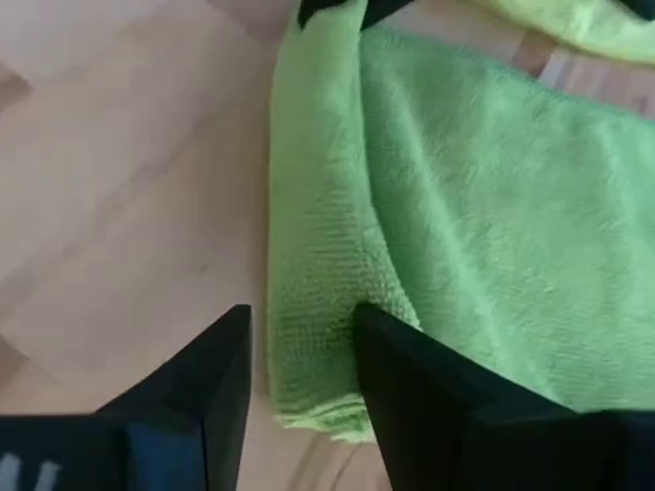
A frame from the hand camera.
| alignment offset from the tool axis to the green towel at pixel column 485, row 198 (mm) | right: 68, up: 17 |
| the green towel at pixel column 485, row 198 depth along approach from fingertips (mm) | 59 |
